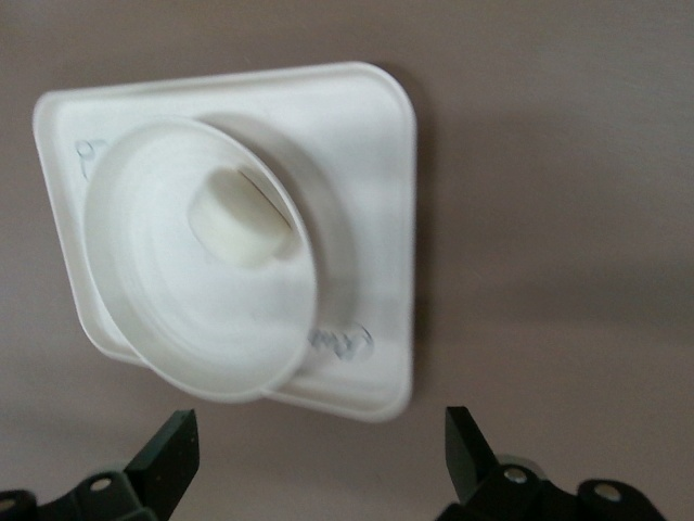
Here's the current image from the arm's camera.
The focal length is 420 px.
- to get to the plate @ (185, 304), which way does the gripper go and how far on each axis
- 4.7 inches left; 0.2 inches up; 6.9 inches forward
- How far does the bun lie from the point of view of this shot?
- 10.9 inches
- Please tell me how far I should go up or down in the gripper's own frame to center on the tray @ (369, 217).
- 3.0 inches up
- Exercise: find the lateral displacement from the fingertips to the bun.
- 2.3 inches left
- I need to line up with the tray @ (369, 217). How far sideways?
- 0.9 inches right
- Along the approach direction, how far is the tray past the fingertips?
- 3.9 inches
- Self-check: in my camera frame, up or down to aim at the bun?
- up
